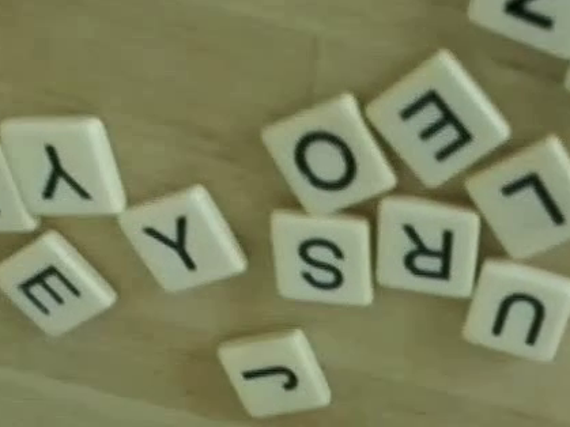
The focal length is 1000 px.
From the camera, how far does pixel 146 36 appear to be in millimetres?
185

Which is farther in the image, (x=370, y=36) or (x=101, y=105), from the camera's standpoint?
(x=101, y=105)

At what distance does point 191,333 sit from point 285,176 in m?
0.048

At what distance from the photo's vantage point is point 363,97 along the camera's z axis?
0.178m

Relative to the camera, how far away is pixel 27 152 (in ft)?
0.653

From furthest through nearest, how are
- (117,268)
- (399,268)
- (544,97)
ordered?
(117,268) > (399,268) > (544,97)

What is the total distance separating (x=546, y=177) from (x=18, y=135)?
0.315ft

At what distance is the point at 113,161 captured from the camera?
0.653 ft

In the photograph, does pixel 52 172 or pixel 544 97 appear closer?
pixel 544 97

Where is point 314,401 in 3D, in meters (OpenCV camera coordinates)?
(0.006, 0.040, 0.211)

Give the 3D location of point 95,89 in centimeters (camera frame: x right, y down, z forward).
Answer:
(-3.2, -2.2, 19.3)

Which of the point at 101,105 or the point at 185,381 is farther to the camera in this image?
the point at 185,381

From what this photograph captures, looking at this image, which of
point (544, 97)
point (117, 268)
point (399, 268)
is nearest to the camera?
point (544, 97)

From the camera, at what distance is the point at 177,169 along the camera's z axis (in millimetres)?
197

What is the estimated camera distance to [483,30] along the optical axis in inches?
6.51

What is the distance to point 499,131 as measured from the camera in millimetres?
170

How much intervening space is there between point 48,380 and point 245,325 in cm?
5.1

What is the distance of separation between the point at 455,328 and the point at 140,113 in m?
0.071

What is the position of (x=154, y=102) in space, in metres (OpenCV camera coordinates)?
(-0.022, -0.019, 0.191)

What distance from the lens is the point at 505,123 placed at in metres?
0.172

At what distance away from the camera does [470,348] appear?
0.198 m

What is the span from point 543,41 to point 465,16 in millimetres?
14
